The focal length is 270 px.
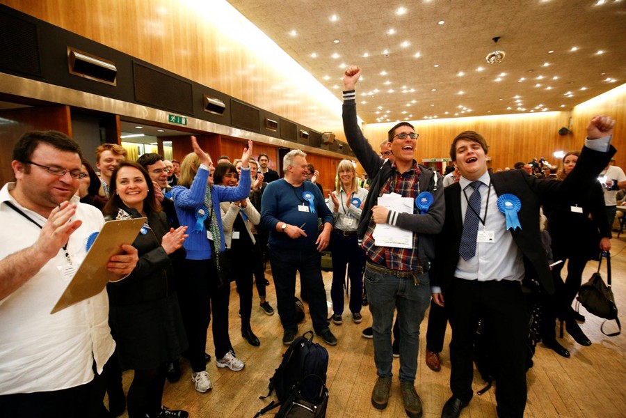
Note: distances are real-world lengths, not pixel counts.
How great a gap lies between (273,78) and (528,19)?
6.43m

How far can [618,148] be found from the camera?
10.5 metres

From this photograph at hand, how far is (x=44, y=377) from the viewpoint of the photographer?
3.19 feet

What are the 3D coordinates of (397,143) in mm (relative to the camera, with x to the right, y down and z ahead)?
(555, -432, 1775)

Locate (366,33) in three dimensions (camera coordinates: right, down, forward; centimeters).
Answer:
(136, -442, 683)

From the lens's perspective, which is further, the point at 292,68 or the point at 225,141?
the point at 292,68

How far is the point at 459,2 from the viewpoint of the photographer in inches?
219

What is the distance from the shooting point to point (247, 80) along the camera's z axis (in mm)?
6875

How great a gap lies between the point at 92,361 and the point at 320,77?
35.6 feet

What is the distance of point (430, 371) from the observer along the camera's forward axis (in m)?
2.29

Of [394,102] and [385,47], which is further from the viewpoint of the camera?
[394,102]

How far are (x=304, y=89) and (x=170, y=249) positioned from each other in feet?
32.9

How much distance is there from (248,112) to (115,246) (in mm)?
6383

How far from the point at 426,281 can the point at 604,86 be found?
15.0m

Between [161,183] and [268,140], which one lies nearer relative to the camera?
[161,183]

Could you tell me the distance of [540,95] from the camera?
12031 millimetres

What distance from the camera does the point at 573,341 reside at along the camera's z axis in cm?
268

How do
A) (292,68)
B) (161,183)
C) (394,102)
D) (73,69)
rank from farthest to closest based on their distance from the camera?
(394,102), (292,68), (73,69), (161,183)

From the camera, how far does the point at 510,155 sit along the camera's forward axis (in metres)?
15.9

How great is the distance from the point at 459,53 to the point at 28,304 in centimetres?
1000

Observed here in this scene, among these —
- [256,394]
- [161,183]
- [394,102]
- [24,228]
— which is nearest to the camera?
[24,228]

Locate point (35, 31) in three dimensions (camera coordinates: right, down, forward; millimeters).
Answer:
(-3015, -1933, 2941)

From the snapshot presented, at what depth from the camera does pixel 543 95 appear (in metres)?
11.9
